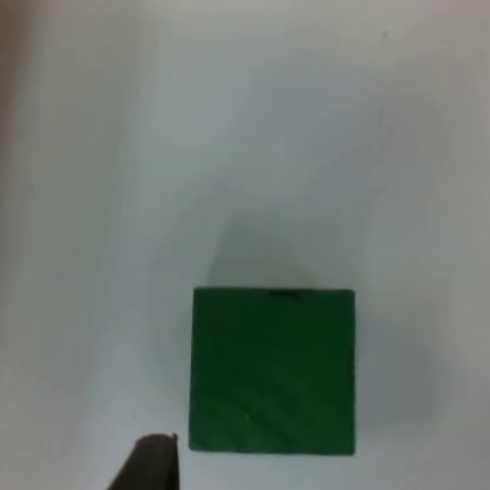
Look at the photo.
Camera distance of the green cube at pixel (272, 350)? (in cm)
22 centimeters
gripper aperture needed for the green cube at pixel (272, 350)? (in cm)
5 centimeters
